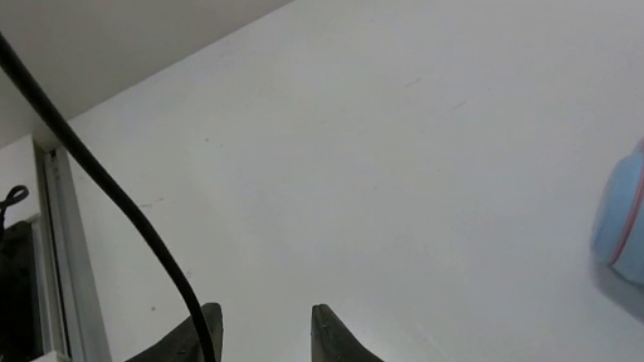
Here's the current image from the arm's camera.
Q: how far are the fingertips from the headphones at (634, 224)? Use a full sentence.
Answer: The distance separating the headphones at (634, 224) from the fingertips is 22.9 cm.
